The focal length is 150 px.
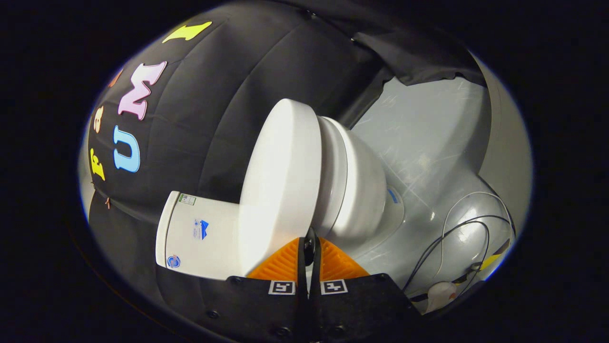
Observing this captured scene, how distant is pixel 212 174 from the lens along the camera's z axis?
0.811 meters

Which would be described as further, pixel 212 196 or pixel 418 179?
pixel 212 196

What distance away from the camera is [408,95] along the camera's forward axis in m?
0.578

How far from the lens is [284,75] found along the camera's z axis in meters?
0.613

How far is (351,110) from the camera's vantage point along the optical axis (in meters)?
0.887

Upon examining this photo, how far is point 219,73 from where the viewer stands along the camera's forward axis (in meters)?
0.475

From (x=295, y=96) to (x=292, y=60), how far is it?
24.5cm

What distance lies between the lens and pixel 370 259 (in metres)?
0.484

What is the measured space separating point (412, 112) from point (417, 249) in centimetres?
68.8

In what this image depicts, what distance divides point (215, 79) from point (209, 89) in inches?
2.67

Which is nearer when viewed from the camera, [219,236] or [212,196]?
[219,236]

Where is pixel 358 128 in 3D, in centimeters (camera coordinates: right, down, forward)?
(32.4, -33.5, 91.8)

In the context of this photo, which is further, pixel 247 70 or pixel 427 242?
pixel 247 70

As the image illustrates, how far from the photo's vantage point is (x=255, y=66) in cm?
52.6

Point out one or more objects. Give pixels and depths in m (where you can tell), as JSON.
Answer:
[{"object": "black cloth wall", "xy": [214, 95], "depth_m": 0.546}, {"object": "grey floor", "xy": [428, 133], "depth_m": 0.471}, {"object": "seat", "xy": [333, 176]}, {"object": "toilet lid", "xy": [280, 181]}, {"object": "white tank", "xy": [200, 233], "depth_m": 0.380}]

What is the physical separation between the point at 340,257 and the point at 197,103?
33.94 inches

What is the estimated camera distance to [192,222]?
394mm

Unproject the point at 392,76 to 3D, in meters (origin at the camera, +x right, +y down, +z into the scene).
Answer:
(0.542, -0.719, 0.679)
